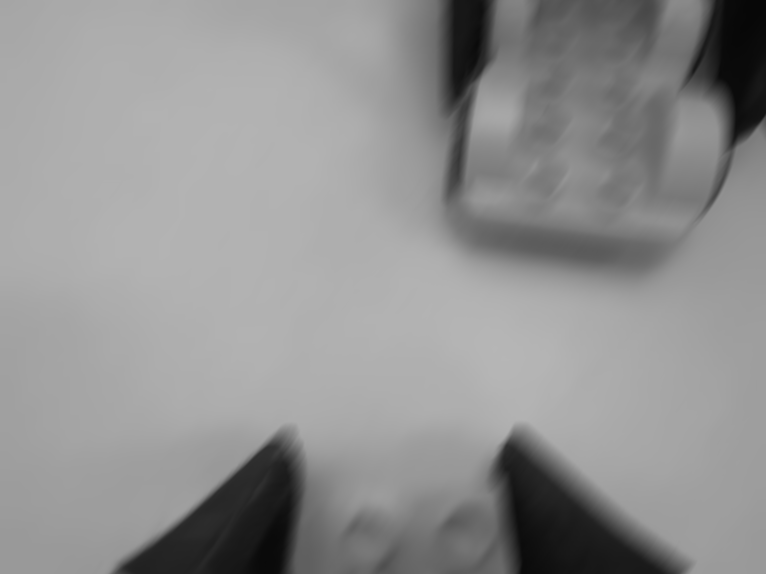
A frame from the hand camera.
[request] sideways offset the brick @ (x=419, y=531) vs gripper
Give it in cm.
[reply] Right 0.4 centimetres.
